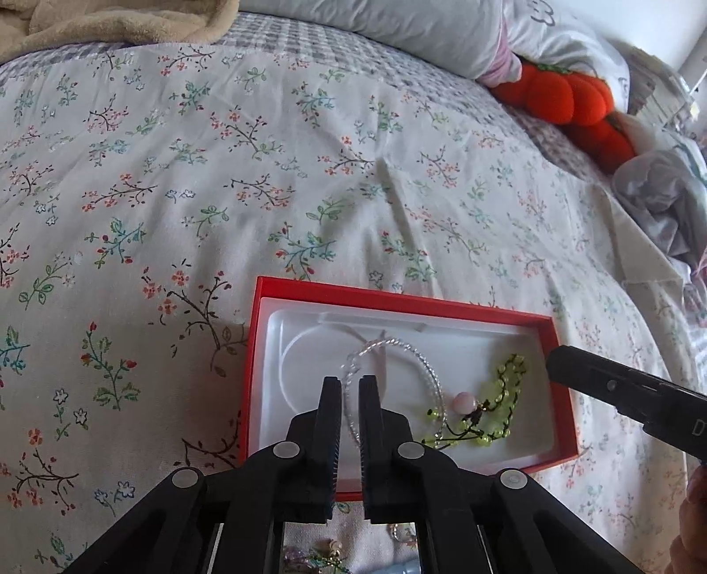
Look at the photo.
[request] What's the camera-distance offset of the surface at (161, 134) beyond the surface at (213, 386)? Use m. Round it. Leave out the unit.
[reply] 0.09
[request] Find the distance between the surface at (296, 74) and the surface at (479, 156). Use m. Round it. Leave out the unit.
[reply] 0.24
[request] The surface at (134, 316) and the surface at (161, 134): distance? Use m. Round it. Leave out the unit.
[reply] 0.21
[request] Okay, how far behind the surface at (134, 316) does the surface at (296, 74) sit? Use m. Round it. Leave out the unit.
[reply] 0.13
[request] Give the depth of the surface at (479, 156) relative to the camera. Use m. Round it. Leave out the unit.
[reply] 0.36
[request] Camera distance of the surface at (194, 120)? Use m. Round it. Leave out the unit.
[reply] 0.26
